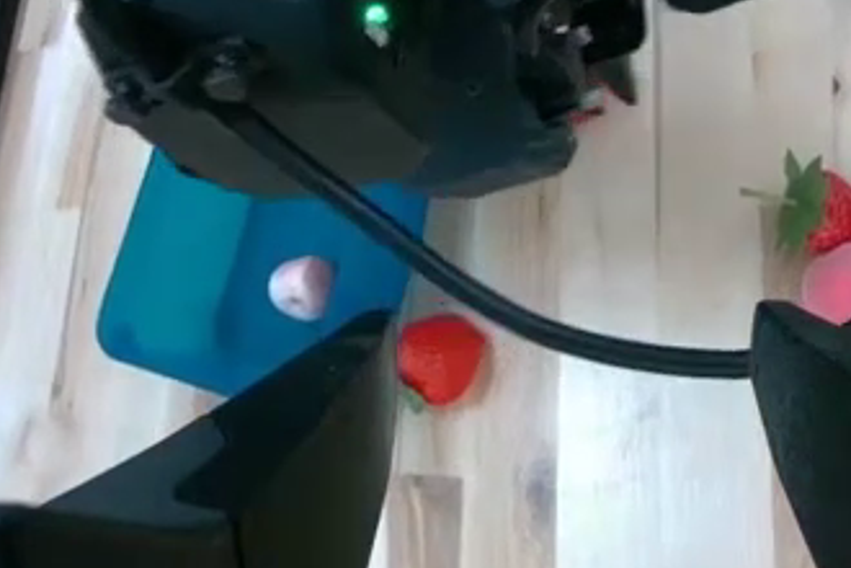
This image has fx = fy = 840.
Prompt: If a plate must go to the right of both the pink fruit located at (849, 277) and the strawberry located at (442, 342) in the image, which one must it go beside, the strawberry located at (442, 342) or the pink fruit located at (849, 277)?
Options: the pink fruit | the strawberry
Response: the pink fruit

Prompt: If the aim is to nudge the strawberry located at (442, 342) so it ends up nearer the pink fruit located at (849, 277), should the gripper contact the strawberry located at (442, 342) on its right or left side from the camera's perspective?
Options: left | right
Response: left

